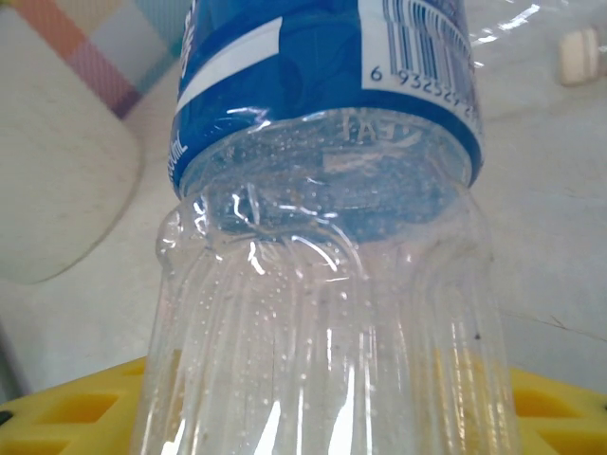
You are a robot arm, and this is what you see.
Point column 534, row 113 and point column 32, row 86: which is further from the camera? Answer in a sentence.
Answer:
Point column 32, row 86 is farther.
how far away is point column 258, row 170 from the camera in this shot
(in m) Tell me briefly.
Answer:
About 0.078 m from the camera.
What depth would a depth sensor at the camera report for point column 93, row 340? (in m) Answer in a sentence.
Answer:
Its depth is about 0.319 m.
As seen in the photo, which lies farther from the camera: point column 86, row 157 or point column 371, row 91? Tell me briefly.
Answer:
Point column 86, row 157.
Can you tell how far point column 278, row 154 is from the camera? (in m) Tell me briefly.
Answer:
Depth: 0.078 m.
